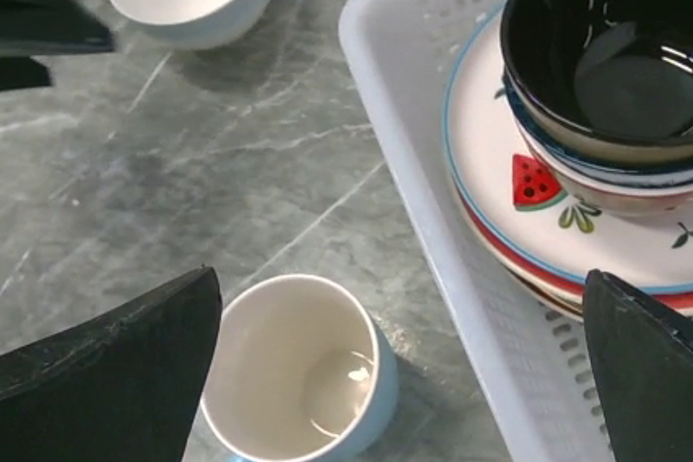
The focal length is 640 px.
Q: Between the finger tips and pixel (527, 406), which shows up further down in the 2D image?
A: pixel (527, 406)
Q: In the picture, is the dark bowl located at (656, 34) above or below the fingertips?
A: above
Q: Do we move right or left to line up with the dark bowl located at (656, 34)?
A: right
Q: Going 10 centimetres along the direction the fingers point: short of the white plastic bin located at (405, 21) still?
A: yep
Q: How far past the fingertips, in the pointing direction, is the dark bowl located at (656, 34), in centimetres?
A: 15.8
